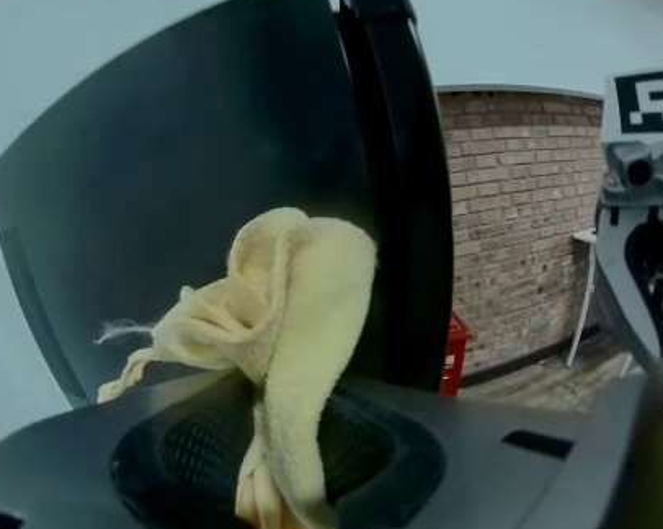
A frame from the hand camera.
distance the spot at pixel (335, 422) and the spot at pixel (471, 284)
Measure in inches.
47.1 inches
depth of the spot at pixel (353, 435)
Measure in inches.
2.9 inches
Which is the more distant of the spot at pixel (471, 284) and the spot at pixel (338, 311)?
the spot at pixel (471, 284)
